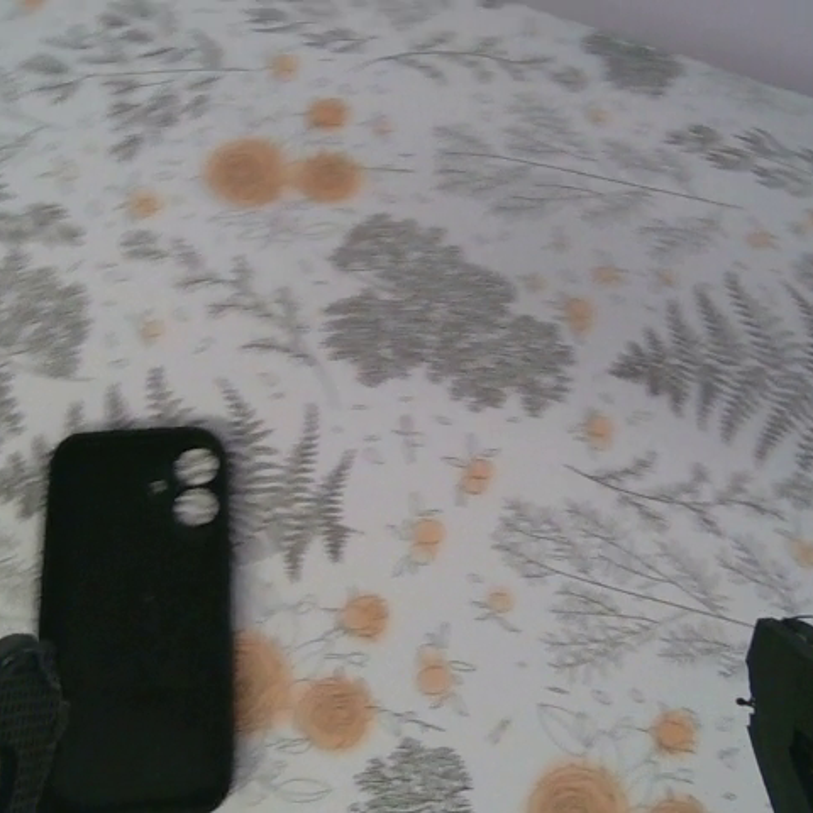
> What distance is the black case near (134, 612) from the robot's fingertips?
23 centimetres in a straight line.
